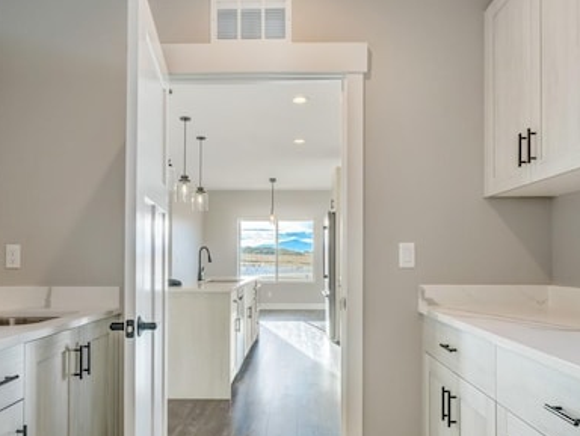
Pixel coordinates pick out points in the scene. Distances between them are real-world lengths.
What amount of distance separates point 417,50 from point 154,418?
6.98 ft

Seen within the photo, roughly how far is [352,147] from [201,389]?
101 inches

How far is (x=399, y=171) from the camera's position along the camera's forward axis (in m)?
2.58

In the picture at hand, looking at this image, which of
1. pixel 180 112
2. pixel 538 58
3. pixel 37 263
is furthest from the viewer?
pixel 180 112

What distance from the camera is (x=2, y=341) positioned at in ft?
4.80

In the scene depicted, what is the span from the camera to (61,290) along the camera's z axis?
2.46 meters

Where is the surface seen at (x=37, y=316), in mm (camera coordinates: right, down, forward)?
(-1164, 452, 2270)

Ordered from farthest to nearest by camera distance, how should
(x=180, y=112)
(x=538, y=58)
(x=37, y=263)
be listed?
(x=180, y=112), (x=37, y=263), (x=538, y=58)

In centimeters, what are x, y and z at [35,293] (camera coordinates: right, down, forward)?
(-127, 38, 246)

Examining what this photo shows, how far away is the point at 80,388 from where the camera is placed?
6.79ft

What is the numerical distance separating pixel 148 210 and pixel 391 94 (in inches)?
54.1

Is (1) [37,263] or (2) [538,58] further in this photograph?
(1) [37,263]

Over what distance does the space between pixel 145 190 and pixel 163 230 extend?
532 mm

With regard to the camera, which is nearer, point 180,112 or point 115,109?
point 115,109

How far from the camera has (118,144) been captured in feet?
8.27

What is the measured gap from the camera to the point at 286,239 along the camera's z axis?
11.7 metres

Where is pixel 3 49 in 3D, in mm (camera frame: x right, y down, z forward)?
(-1441, -849, 2528)

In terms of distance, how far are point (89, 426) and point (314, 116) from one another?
399cm

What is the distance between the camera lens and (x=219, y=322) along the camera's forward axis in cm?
418

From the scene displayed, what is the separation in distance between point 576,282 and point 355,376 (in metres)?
1.08

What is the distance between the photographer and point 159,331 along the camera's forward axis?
7.40 ft

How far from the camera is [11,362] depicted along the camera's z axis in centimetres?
153
